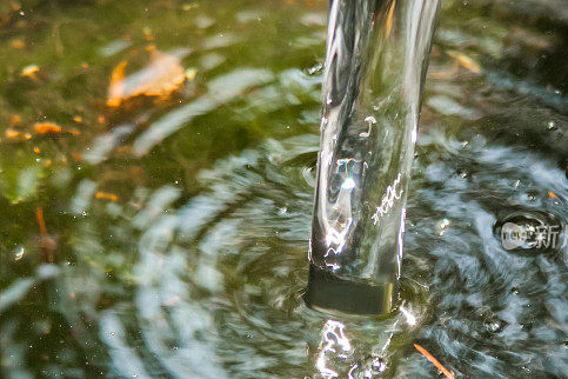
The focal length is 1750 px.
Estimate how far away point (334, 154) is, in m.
0.639
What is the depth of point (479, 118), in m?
0.700
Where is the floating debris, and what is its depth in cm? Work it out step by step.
Position in the image: (146, 79)
Edge pixels: (108, 92), (182, 66)
Apparent span = √((182 − 108)² + (92 − 66)²) = 78 px
Real span ≈ 3.2 cm
Depth = focal length × real span ÷ apparent span = 1750 × 3.2 ÷ 78 = 71.8 cm
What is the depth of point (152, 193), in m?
0.667
